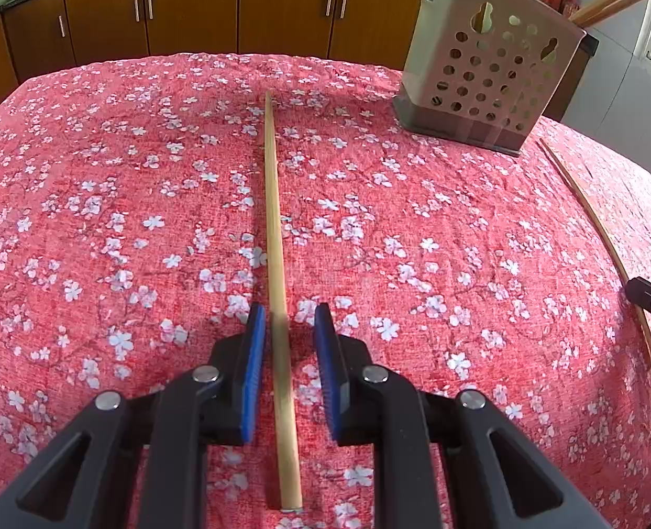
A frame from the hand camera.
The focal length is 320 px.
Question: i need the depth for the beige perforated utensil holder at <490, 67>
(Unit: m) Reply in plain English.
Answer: Along the camera's viewing axis, the beige perforated utensil holder at <490, 67> is 0.180 m out.

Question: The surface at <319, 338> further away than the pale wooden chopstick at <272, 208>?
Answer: Nope.

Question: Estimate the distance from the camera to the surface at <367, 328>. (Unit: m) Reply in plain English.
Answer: The camera sees the surface at <367, 328> at a depth of 0.133 m.

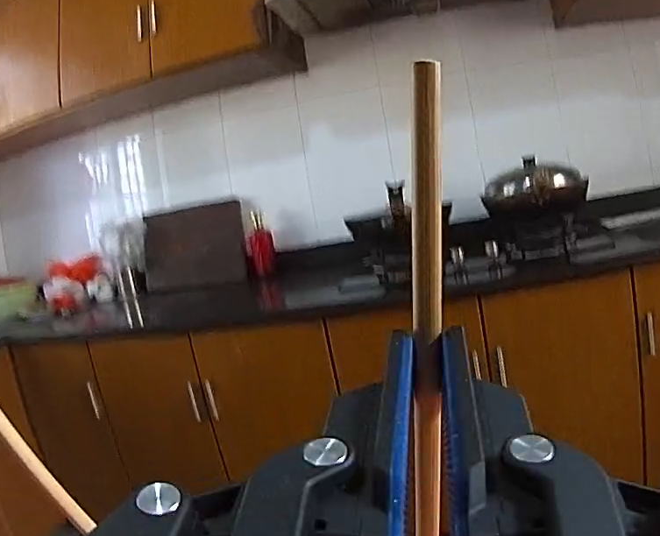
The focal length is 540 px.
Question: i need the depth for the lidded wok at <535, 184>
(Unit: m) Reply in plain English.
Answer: Along the camera's viewing axis, the lidded wok at <535, 184> is 1.306 m out.

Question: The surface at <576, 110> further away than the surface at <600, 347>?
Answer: Yep.

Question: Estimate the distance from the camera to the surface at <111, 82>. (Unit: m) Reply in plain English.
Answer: The camera sees the surface at <111, 82> at a depth of 1.565 m.

